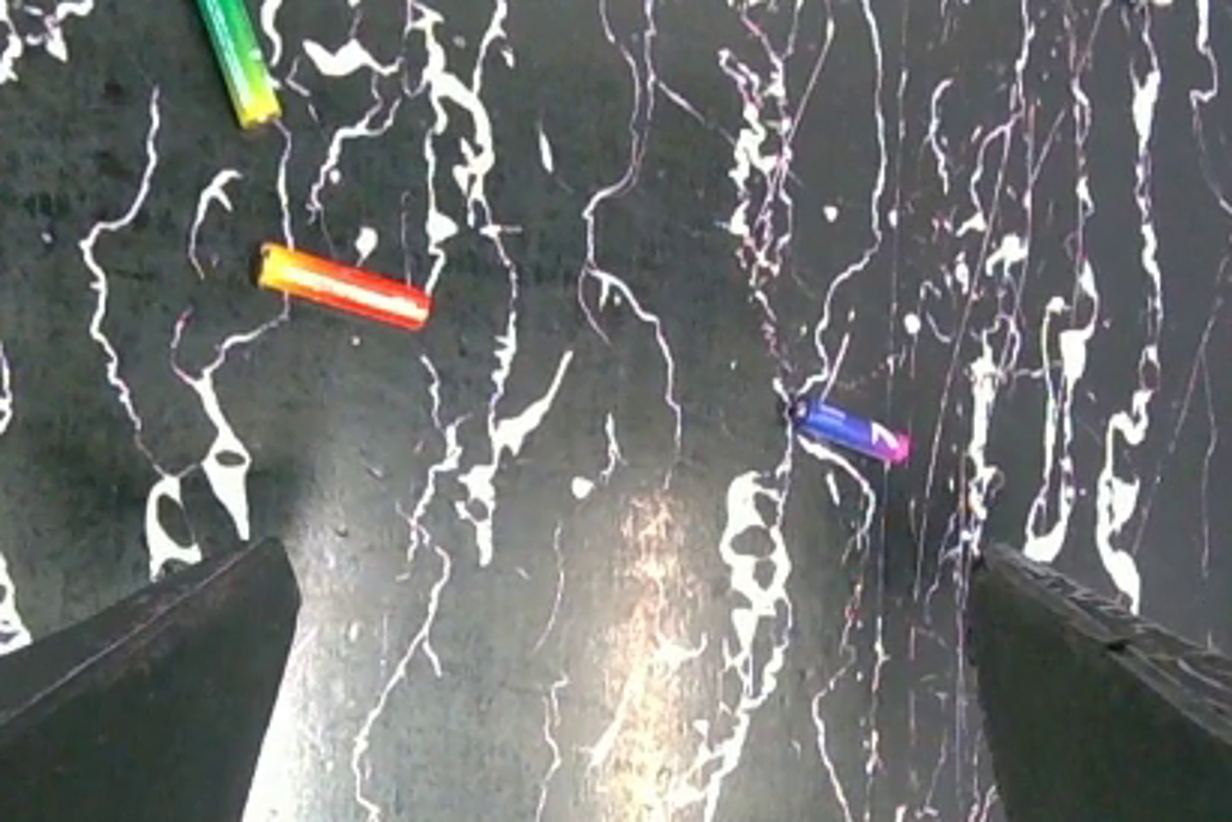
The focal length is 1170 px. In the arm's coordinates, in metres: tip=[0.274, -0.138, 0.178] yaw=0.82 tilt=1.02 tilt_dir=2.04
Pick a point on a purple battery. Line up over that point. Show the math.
Purple battery: pixel (816, 418)
Where the gripper would land: (294, 523)
Error right in the image ≈ 0.158 m
Error up in the image ≈ 0.033 m
Image right, in the arm's axes = (cos(yaw), sin(yaw)) = (cos(0.82), sin(0.82)) = (0.682, 0.731)
Image up, in the arm's axes = (-sin(yaw), cos(yaw)) = (-0.731, 0.682)
Move = error right × image right + error up × image up = 0.158 × (0.682, 0.731) + 0.033 × (-0.731, 0.682) = (0.084, 0.138) m
Goal = tip + move = (0.274, -0.138) + (0.084, 0.138) = (0.358, 0.000) m
Distance to move = √(0.084² + 0.138²) = 0.162 m
Lined up before the move (within 0.02 m)? 0.162 ≥ 0.02, so no
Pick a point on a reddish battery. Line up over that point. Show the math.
Reddish battery: pixel (289, 271)
Where the gripper would land: (294, 523)
Error right in the image ≈ -0.006 m
Error up in the image ≈ 0.062 m
Image right, in the arm's axes = (cos(yaw), sin(yaw)) = (cos(0.82), sin(0.82)) = (0.682, 0.731)
Image up, in the arm's axes = (-sin(yaw), cos(yaw)) = (-0.731, 0.682)
Move = error right × image right + error up × image up = -0.006 × (0.682, 0.731) + 0.062 × (-0.731, 0.682) = (-0.049, 0.038) m
Goal = tip + move = (0.274, -0.138) + (-0.049, 0.038) = (0.225, -0.100) m
Distance to move = √((-0.049)² + 0.038²) = 0.062 m
Lined up before the move (within 0.02 m)? 0.062 ≥ 0.02, so no
